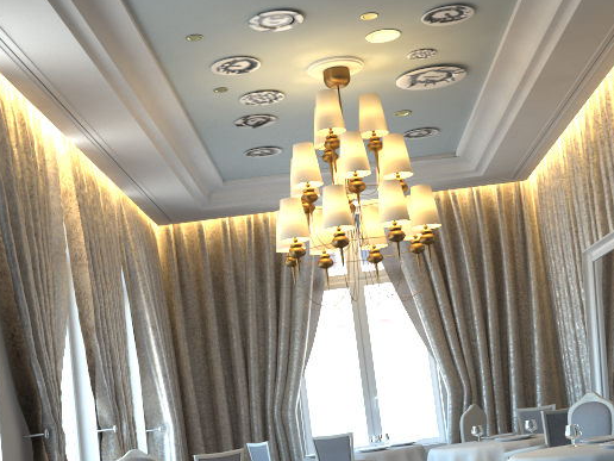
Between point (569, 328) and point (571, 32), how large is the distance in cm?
524

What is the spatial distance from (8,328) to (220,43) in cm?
275

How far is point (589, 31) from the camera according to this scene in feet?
27.5

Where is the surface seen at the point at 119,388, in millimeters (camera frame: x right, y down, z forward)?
(-1833, 1552, 10358)

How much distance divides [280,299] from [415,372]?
286 inches

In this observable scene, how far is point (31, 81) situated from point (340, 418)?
1347 cm

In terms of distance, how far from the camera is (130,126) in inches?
375

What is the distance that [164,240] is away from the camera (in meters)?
14.1

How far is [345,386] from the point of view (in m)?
20.5

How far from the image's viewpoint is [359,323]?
560 inches

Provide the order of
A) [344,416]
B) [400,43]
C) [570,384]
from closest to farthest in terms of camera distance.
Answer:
1. [400,43]
2. [570,384]
3. [344,416]

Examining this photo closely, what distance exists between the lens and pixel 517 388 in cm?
1346

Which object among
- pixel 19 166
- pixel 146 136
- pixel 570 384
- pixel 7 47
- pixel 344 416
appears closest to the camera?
pixel 7 47

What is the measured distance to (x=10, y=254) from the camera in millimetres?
7714

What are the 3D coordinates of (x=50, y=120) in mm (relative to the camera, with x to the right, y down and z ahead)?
(-2171, -924, 9081)

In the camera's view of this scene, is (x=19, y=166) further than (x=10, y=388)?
Yes

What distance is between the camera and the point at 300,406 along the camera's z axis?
45.5 feet

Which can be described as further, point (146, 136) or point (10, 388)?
point (146, 136)

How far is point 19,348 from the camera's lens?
7.74m

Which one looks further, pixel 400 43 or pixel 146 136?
pixel 146 136

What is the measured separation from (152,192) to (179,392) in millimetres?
2843

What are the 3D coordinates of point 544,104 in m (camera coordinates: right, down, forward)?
(2.34, -1.24, 10.37)

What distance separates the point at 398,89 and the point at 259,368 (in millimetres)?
5022
